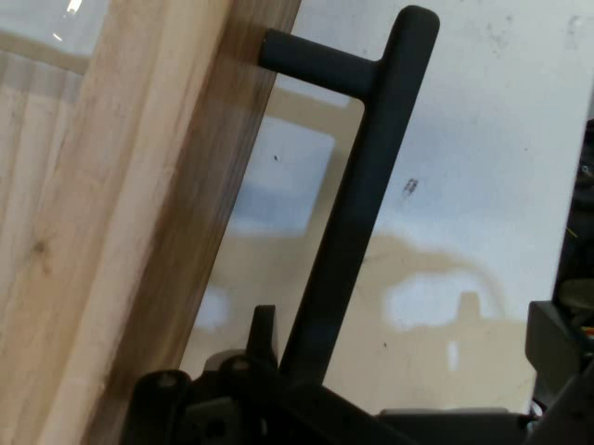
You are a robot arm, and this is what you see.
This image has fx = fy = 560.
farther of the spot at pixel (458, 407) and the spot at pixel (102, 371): spot at pixel (458, 407)
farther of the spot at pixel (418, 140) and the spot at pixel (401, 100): spot at pixel (418, 140)
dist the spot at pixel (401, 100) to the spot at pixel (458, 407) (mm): 146
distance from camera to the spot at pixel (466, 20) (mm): 258
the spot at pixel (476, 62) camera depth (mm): 257
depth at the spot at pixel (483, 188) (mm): 253
